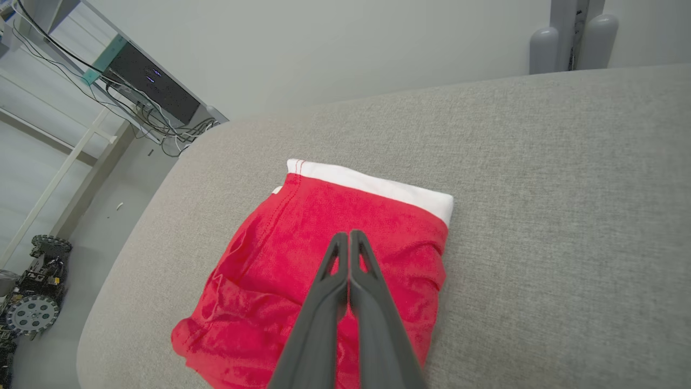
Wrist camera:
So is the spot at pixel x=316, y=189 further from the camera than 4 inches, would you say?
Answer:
Yes
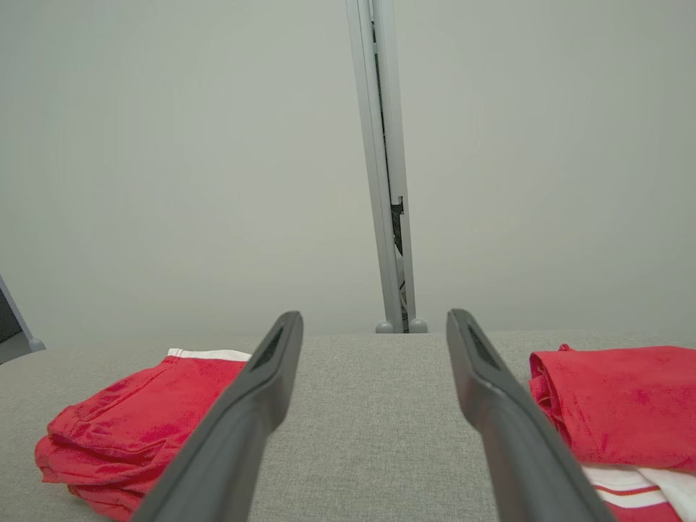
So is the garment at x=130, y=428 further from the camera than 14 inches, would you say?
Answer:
No
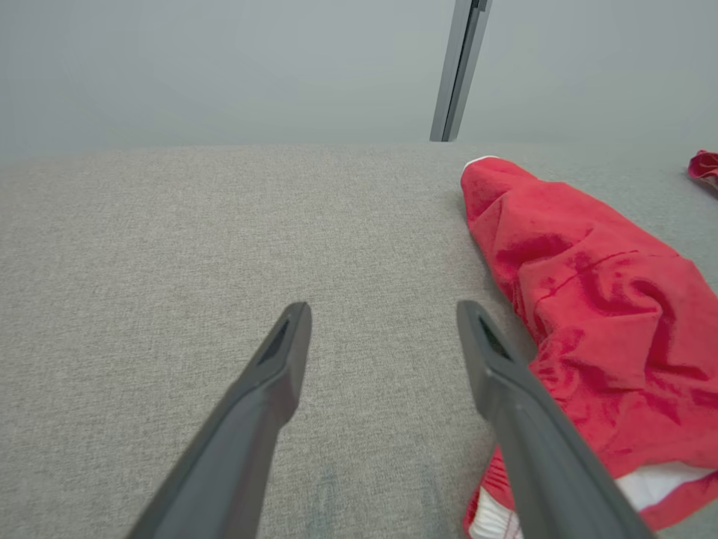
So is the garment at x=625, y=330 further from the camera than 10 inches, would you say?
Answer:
No
